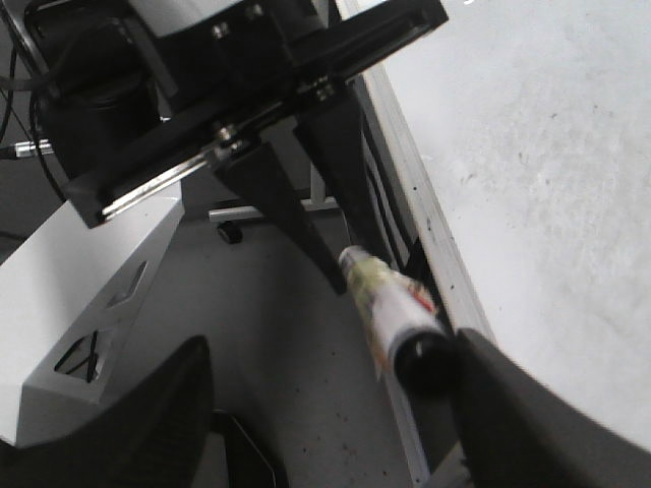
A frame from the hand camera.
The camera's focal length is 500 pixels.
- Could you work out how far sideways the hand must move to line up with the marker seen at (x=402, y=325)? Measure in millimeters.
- Right by 16 millimeters
